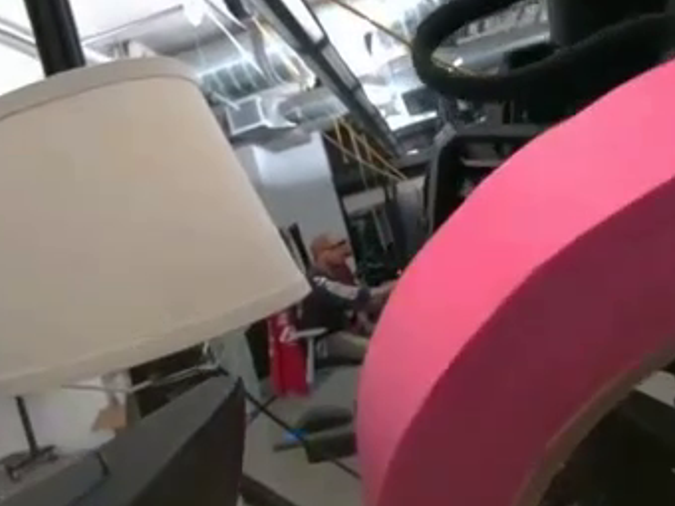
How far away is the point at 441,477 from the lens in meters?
0.078

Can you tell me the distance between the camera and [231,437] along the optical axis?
0.092 metres

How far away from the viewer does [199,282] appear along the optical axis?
450mm

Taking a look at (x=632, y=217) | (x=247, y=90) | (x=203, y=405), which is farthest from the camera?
(x=247, y=90)

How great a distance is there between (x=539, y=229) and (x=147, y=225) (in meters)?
0.407

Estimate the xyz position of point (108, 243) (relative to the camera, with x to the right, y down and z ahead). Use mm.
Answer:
(-156, -6, 441)

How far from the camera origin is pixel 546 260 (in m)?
0.067

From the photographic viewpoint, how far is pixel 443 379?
2.86 inches

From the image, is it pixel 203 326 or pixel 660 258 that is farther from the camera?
pixel 203 326

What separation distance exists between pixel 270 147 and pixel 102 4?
2081mm

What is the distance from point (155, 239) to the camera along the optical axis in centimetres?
44.7

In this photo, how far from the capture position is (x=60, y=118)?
1.454 feet

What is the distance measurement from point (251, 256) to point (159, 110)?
0.405ft

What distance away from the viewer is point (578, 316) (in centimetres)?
7.0

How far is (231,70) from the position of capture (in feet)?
16.064

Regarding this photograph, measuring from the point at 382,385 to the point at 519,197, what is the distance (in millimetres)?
29

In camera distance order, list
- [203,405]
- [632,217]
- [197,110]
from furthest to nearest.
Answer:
[197,110] → [203,405] → [632,217]

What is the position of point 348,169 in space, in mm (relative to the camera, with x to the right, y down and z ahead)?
(96, -717, 5641)

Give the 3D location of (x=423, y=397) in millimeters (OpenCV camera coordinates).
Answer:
(10, 17, 74)

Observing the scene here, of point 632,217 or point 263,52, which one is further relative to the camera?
point 263,52

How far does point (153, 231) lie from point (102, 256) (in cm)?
3.8

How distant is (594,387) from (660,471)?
16mm
